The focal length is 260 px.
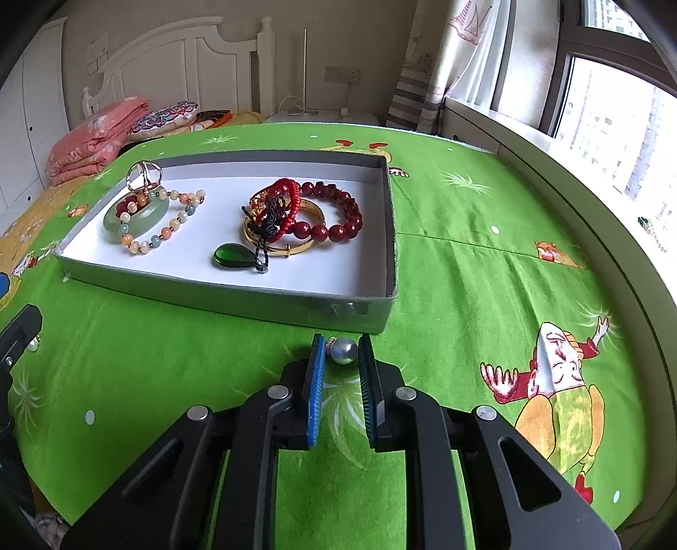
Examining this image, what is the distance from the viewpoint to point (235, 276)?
161 millimetres

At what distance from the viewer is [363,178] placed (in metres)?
0.242

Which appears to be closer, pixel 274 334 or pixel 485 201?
pixel 274 334

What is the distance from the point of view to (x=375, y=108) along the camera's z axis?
113.1cm

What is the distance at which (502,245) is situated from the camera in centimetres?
20.1

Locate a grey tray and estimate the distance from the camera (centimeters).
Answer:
(212,292), 12.4 centimeters

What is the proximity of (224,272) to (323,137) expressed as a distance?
294 millimetres

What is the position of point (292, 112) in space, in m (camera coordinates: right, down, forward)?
(-0.238, -0.831, 1.096)

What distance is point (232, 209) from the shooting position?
0.688ft

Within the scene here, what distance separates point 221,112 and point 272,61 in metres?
0.365

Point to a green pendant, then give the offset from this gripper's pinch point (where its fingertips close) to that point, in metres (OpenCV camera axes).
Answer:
[228, 256], offset (-0.076, -0.052, 0.033)

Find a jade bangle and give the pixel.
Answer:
[114, 224]

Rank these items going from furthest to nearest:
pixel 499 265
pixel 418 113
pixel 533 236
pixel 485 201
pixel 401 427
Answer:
pixel 418 113 > pixel 485 201 > pixel 533 236 > pixel 499 265 > pixel 401 427

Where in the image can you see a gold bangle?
(296,251)

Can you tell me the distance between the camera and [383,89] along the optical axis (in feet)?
3.439

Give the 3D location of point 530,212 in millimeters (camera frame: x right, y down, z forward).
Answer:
(237, -84, 255)

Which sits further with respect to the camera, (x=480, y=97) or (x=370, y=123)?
(x=370, y=123)

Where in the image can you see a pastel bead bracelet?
[169,228]

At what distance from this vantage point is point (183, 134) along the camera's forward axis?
41.4 cm

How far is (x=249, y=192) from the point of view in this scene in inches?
9.01

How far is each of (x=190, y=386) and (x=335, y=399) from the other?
7.6cm

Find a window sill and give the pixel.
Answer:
(550,148)

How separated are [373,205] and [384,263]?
0.232 feet
